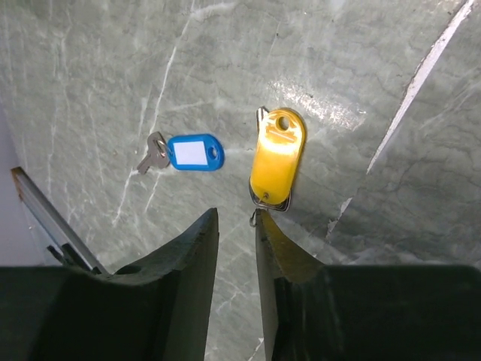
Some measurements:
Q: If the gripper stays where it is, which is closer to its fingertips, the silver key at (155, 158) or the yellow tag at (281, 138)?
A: yellow tag
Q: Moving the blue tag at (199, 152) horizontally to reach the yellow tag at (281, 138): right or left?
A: right
